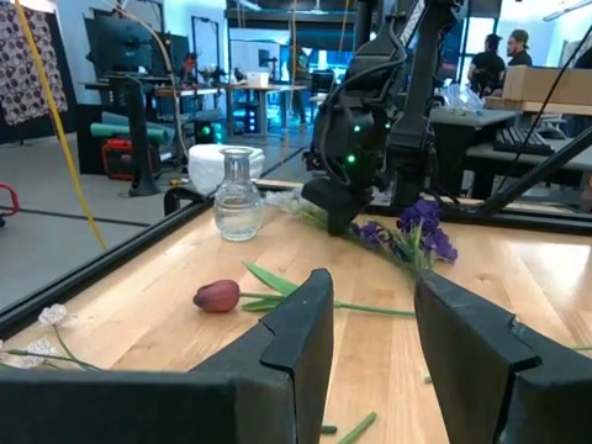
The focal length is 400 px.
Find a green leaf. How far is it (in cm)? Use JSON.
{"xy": [270, 279], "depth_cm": 48.4}
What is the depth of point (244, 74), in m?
5.074
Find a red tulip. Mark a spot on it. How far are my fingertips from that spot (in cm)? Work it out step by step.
Where the fingertips would meet: at (375, 296), depth ≈ 11.0 cm
Red tulip: at (216, 297), depth ≈ 40.9 cm
Forward = object depth - fingertip depth = 40.9 - 11.0 = 29.9 cm
Right of the fingertips ≈ -13.5 cm
Down from the fingertips ≈ 5.4 cm
Total distance = √(forward² + right² + down²) = √(29.9² + (-13.5)² + 5.4²) = 33.2 cm
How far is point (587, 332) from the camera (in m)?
0.425
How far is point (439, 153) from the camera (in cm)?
119.5
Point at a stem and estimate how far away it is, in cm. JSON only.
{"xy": [62, 344], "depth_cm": 35.6}
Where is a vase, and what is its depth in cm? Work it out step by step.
Position in the image: (238, 197)
Edges: (238, 148), (238, 241)
Size in the image = 241 - 148 = 93 px
Real size ≈ 13.8 cm
Depth = focal length × real size / size in the image = 400 × 13.8 / 93 = 59.4 cm
